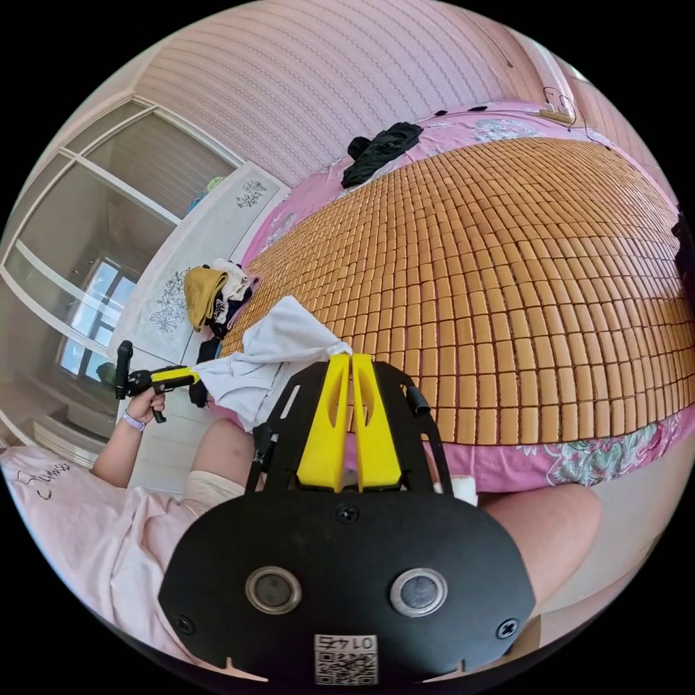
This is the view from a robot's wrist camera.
Operator: What is the distance between the camera and point (238, 284)? Round it.
Robot: 72 cm
Operator: What's the distance from my viewpoint to point (469, 462)? Round it.
Robot: 19 cm
Operator: Point (512, 247) and point (342, 182): which one is nearer to the camera?
Robot: Point (512, 247)
